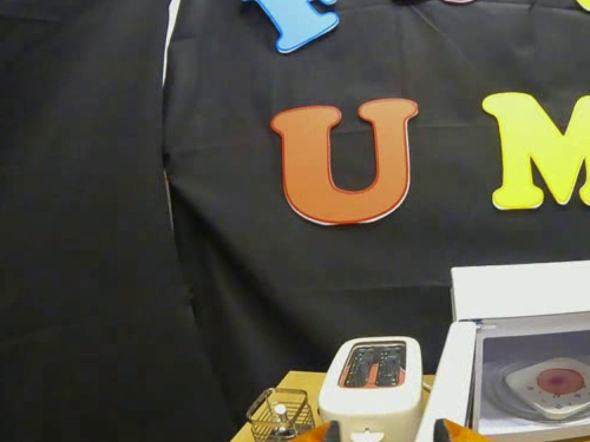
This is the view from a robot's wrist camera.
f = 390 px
I'd like the distance from the camera to point (x=450, y=186). I need it in centimeters. Use a full sentence.
Point (x=450, y=186) is at a depth of 67.3 cm.
how far behind the microwave at (x=589, y=290), depth-wise, is point (x=269, y=52), in centimeters? Use a full sentence.
Point (x=269, y=52) is more remote from the camera than the microwave at (x=589, y=290) by 44.0 cm.
Could you check which is nearer to the camera, point (x=125, y=305) or point (x=200, y=76)? Use a full sentence.
Between point (x=125, y=305) and point (x=200, y=76), the lens is nearest to point (x=125, y=305).
